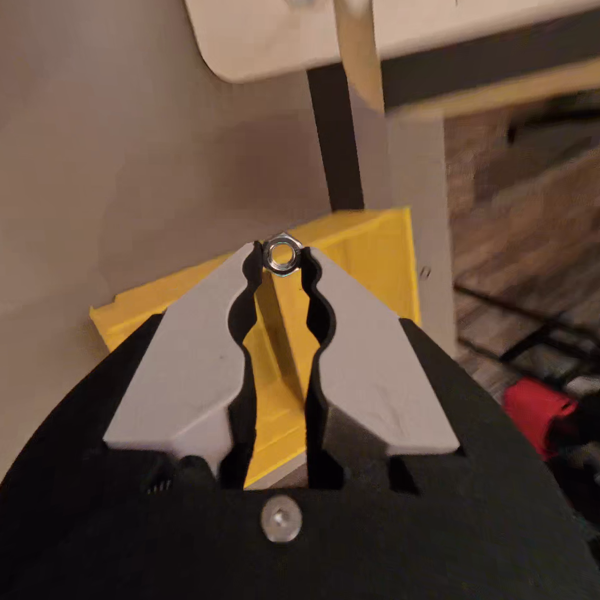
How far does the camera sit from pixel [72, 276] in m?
0.296 m.
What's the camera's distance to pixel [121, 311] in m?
0.260 m.
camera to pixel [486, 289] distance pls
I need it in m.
1.835 m.
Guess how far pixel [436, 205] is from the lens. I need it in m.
0.489 m.
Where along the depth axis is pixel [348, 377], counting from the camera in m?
0.078 m.
